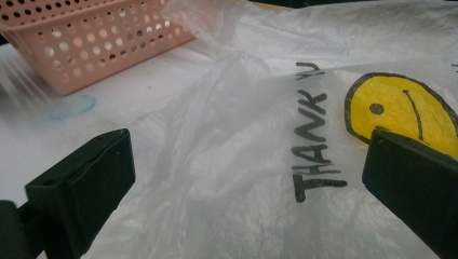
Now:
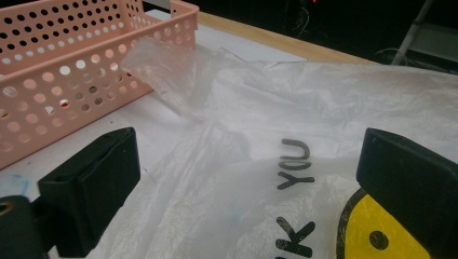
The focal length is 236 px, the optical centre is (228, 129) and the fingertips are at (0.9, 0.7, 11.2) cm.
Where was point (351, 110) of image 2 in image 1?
[353, 41]
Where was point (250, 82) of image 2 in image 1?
[267, 24]
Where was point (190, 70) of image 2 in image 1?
[219, 14]
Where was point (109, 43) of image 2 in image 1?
out of view
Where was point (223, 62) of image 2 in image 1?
[244, 9]
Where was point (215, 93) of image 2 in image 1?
[239, 33]
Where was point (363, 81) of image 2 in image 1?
[361, 15]
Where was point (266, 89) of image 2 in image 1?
[280, 28]
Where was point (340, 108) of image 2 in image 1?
[343, 40]
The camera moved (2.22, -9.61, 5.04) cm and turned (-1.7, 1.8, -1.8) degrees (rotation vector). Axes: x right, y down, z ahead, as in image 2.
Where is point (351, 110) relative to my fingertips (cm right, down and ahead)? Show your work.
Match in image 1: (353, 41)
Lens distortion: small
With the camera's turn undone = (353, 41) rotated by (1.7, -1.8, 1.8) degrees = (348, 38)
Shift in y = 38 − 110 = -72 px
Pixels from centre = 38 − 129 = -91 px
Depth = (focal length × move down − pixels from centre × move ahead) / shift = (236 × (-9.61) − (-91) × 5.04) / (-72) = (-2267.96 − (-458.64)) / (-72) = -1809.32 / (-72) = 25.1 cm
Right of the camera = (x − centre x) × depth / focal length = (351 − 228) × 25.1 / 236 = 13.1 cm
Down from the camera = (y − centre y) × depth / focal length = (110 − 129) × 25.1 / 236 = -2.0 cm
From the fingertips = (right, down, depth) − fingertips = (13.1, -2.0, 25.1) − (0.9, 0.7, 11.2) = (12.2, -2.7, 13.9) cm
Between the fingers? no
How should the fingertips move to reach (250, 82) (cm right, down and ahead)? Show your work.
Match in image 1: (267, 24)
Lens distortion: small
With the camera's turn undone = (267, 24) rotated by (1.7, -1.8, 1.8) degrees = (263, 17)
Shift in y = 17 − 82 = -65 px
Pixels from centre = 17 − 129 = -112 px
Depth = (focal length × move down − pixels from centre × move ahead) / shift = (236 × (-9.61) − (-112) × 5.04) / (-65) = (-2267.96 − (-564.48)) / (-65) = -1703.48 / (-65) = 26.2 cm
Right of the camera = (x − centre x) × depth / focal length = (250 − 228) × 26.2 / 236 = 2.4 cm
Down from the camera = (y − centre y) × depth / focal length = (82 − 129) × 26.2 / 236 = -5.2 cm
From the fingertips = (right, down, depth) − fingertips = (2.4, -5.2, 26.2) − (0.9, 0.7, 11.2) = (1.5, -5.9, 15.0) cm
Between the fingers? no
